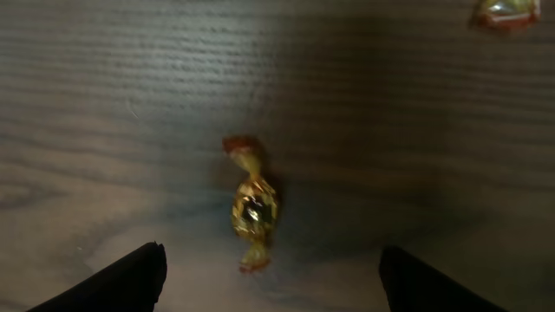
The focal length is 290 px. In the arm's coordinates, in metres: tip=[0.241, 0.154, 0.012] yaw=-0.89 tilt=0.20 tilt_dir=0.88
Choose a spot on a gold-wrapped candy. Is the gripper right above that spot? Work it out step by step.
Gold-wrapped candy: pixel (252, 208)
Spot straight below the gripper: (279, 219)
Error right in the picture ~ -0.011 m
Error up in the picture ~ 0.005 m
Picture right, in the arm's axes = (cos(yaw), sin(yaw)) = (cos(-0.89), sin(-0.89)) = (0.629, -0.777)
Picture up, in the arm's axes = (-sin(yaw), cos(yaw)) = (0.777, 0.629)
Move = error right * picture right + error up * picture up = -0.011 * (0.629, -0.777) + 0.005 * (0.777, 0.629) = (-0.003, 0.012) m
Target = tip + move = (0.241, 0.154) + (-0.003, 0.012) = (0.238, 0.166) m
Distance to move = sqrt((-0.003)**2 + 0.012**2) = 0.012 m
Lined up (within 0.02 m)? 0.012 < 0.02, so yes
